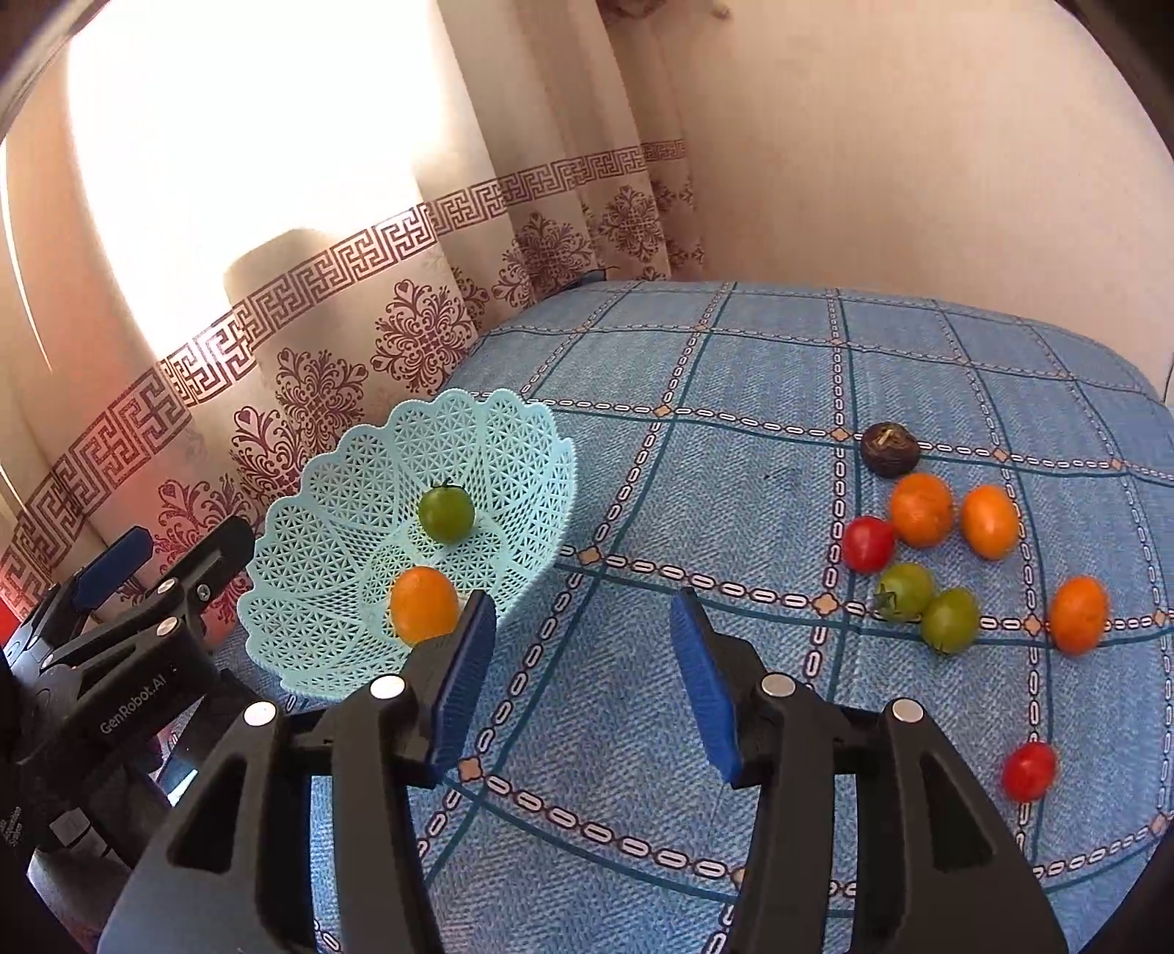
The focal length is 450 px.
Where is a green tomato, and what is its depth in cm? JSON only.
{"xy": [446, 511], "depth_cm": 25.6}
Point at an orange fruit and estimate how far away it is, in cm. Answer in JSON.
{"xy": [919, 505], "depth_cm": 18.1}
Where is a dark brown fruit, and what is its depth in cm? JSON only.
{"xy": [890, 452], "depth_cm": 22.0}
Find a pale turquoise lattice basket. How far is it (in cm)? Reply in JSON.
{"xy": [332, 551], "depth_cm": 27.3}
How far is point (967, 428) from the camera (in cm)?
23.1
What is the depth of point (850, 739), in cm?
6.2
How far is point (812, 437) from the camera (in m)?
0.27
